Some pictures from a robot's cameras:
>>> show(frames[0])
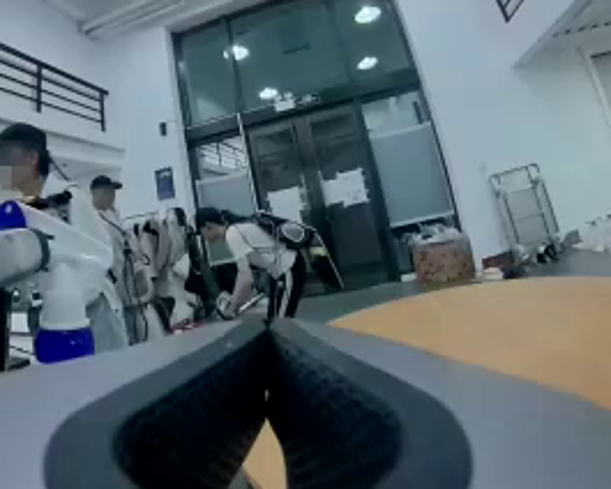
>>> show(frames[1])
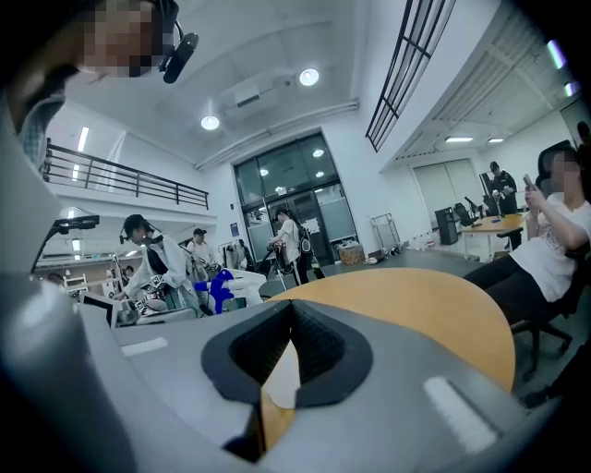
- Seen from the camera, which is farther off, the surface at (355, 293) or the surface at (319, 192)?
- the surface at (319, 192)
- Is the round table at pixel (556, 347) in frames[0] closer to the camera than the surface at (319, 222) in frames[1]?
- yes
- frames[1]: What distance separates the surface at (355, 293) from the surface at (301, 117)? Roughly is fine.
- 4.0 m
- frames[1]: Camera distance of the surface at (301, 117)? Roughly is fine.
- 3.0 m
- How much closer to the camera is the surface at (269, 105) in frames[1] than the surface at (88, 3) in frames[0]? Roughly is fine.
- 0.5 m
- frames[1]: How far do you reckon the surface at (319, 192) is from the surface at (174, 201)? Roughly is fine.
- 3.7 m
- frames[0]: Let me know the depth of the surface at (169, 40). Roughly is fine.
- 3.6 m
